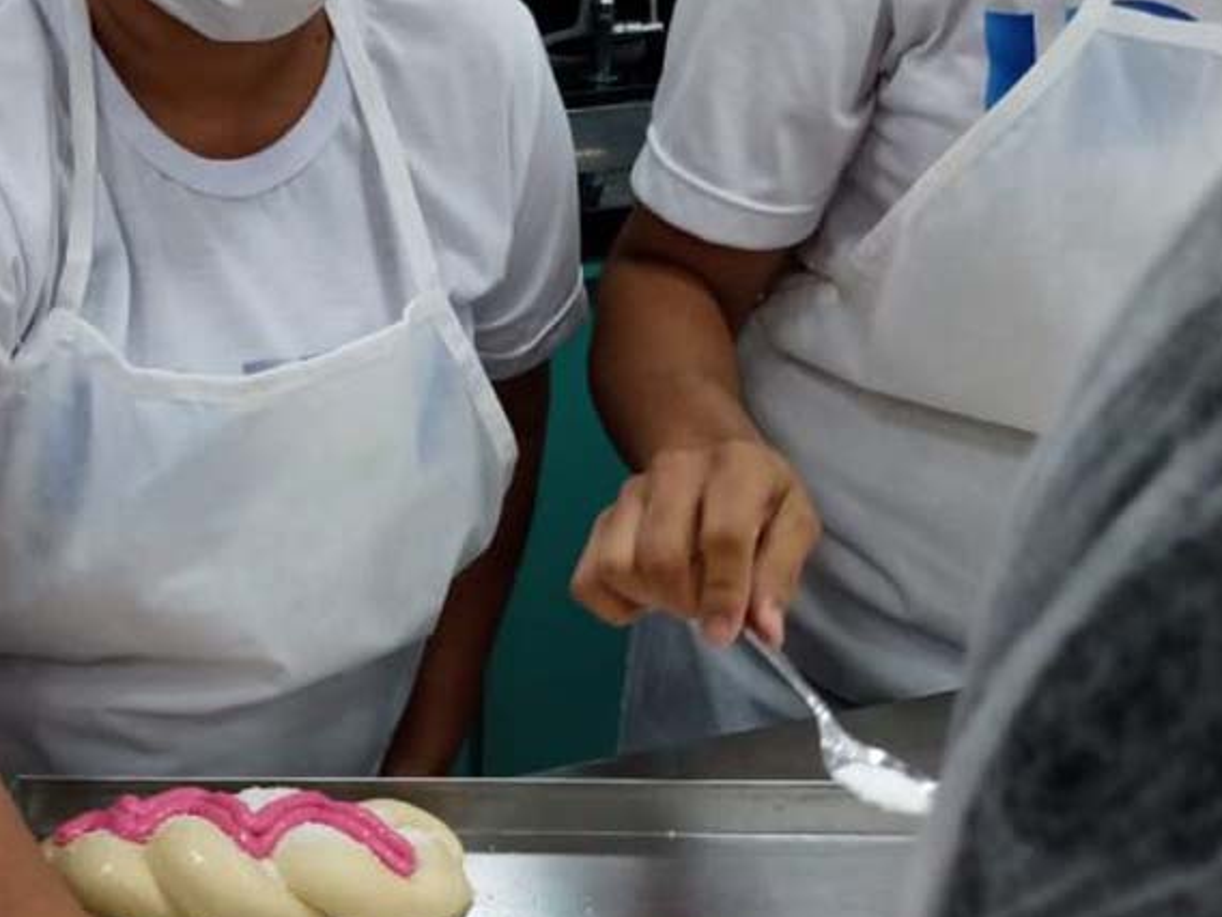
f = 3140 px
- true length of the pink icing swirl near x=246, y=823 (m): 0.16
- the metal spoon near x=850, y=752 camera distance (m): 1.47
